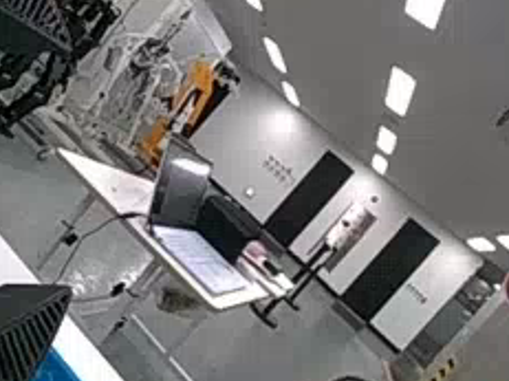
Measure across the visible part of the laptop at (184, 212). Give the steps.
True size ≈ 36.5 cm
Opposite edges: (165, 151), (210, 292)
Apparent size = √((210 − 165)² + (292 − 151)²) = 148 px
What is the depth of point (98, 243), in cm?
303.2
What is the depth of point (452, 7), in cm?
331.1
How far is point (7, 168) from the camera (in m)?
2.905
